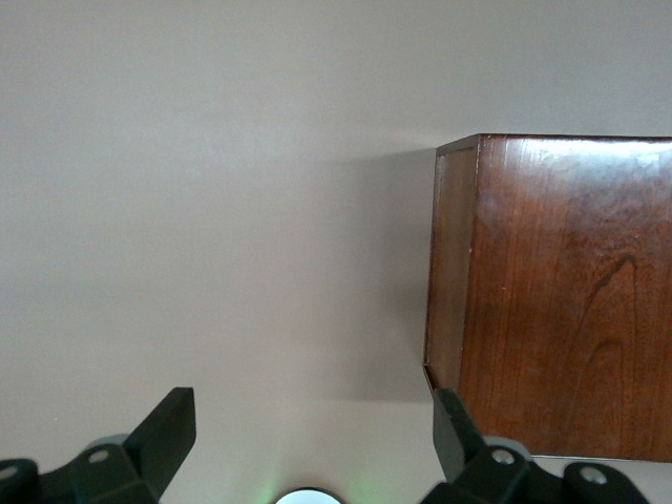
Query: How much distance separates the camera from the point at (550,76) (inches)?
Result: I'd say 22.4 in.
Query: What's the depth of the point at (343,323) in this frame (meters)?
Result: It's 0.654 m away.
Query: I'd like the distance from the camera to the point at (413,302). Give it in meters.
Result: Roughly 0.641 m.
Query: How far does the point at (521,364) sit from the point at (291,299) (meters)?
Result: roughly 0.351 m
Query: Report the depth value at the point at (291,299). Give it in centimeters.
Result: Around 64.9 cm.
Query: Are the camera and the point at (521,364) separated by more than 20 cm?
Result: Yes
